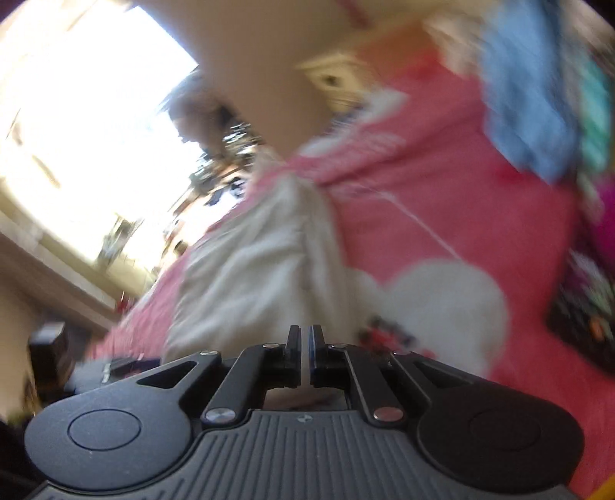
> Which one is closer up, the bedspread seen at <461, 200> or the white garment seen at <250, 269>?
A: the bedspread B: the white garment
A: the bedspread
> For this image, determine the depth of pixel <444, 259>.
A: 1510 millimetres B: 776 millimetres C: 399 millimetres D: 205 millimetres
D: 205 millimetres
> Hey, which is nearer the camera, pixel <323, 119> or pixel <243, 313>?
A: pixel <243, 313> B: pixel <323, 119>
A: pixel <243, 313>
